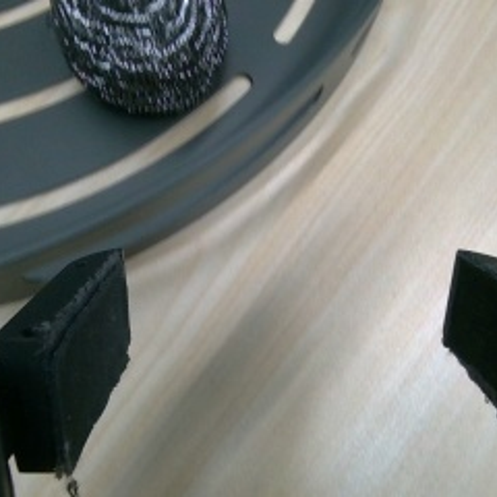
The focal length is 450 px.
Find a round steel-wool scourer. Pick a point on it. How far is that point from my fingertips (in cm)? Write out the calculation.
Where the fingertips would meet: at (287, 278), depth ≈ 11.4 cm
Round steel-wool scourer: at (143, 46), depth ≈ 13.6 cm
Ahead = object depth - fingertip depth = 13.6 - 11.4 = 2.2 cm
Right of the fingertips ≈ -4.1 cm
Down from the fingertips ≈ -6.9 cm
Straight-line distance = sqrt(ahead^2 + right^2 + down^2) = sqrt(2.2^2 + (-4.1)^2 + (-6.9)^2) = 8.3 cm
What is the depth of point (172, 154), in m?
0.167
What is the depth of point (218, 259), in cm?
15.8
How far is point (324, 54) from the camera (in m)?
0.182
